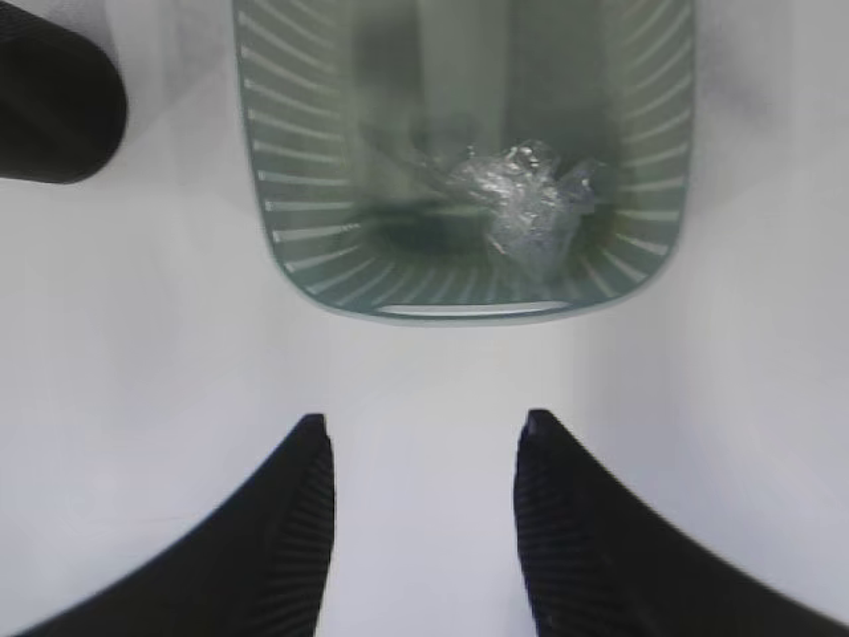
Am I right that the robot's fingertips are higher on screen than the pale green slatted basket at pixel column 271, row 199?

No.

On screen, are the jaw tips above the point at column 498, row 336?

No.

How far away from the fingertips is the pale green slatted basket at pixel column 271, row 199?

Approximately 5.9 in.

